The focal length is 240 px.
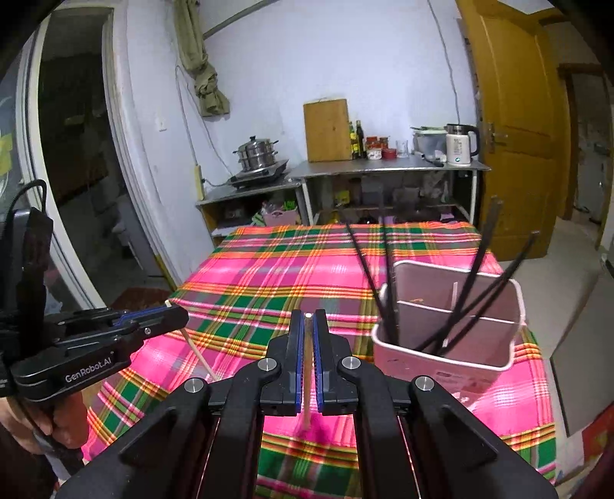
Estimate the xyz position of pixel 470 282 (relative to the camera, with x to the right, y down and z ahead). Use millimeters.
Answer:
(136, 20, 159)

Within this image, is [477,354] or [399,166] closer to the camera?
[477,354]

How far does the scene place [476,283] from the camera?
203mm

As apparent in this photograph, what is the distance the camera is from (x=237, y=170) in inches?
68.48

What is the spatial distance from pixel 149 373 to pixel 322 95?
1713 millimetres

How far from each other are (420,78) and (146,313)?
1808 mm

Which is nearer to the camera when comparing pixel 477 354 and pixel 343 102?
pixel 477 354

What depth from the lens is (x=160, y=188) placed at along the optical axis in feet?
3.742

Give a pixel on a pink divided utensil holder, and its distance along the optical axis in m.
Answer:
[463,344], 0.193 m

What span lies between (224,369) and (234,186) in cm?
128.0

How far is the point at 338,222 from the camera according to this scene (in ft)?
5.574

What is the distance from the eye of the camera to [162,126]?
1074mm

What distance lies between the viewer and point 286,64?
124.1cm

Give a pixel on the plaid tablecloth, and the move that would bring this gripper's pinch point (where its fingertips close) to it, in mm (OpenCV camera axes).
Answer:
(268, 276), offset (-80, 5, 379)

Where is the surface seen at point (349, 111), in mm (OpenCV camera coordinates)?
(303, -993, 1360)

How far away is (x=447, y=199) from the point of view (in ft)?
4.570

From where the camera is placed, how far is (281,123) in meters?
1.504

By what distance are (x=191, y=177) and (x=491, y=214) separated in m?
1.579

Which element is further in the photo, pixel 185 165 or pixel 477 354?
pixel 185 165
